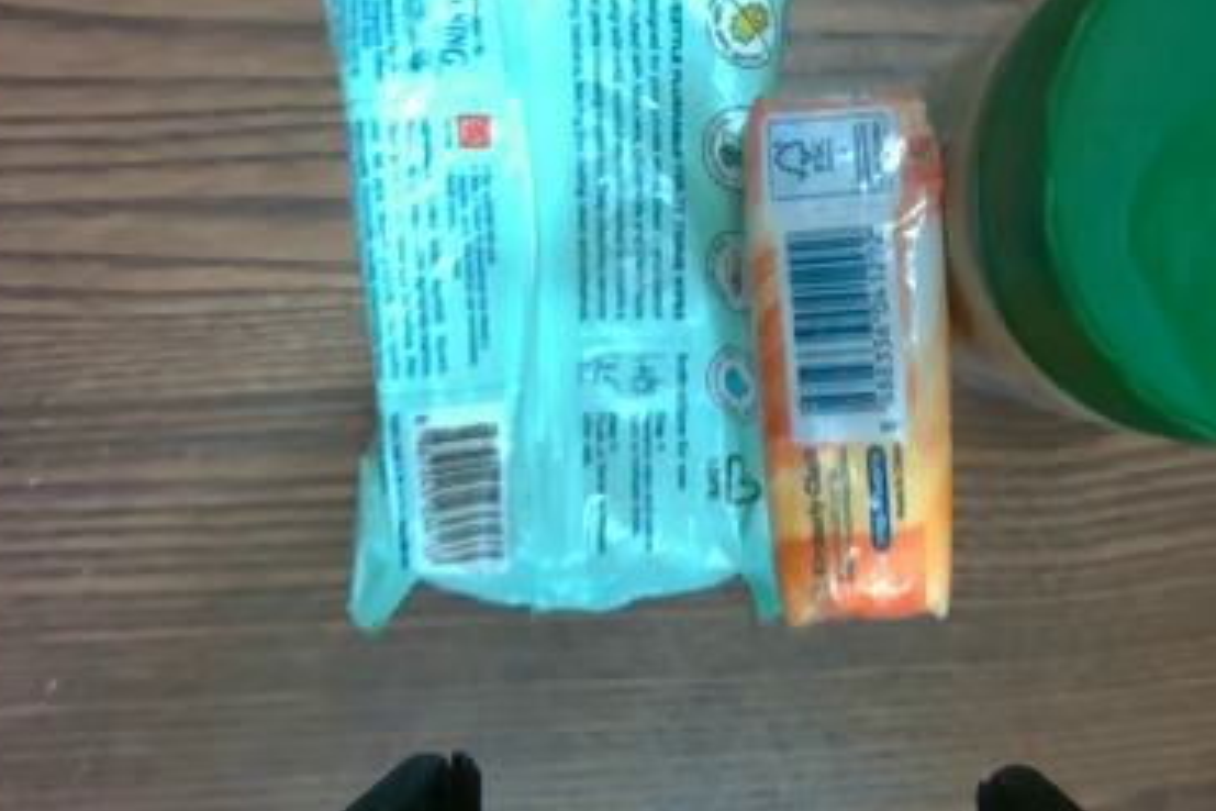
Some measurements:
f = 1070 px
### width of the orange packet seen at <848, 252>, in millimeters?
Approx. 25 millimeters

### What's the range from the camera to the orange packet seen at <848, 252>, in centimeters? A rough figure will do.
Approx. 14 centimeters

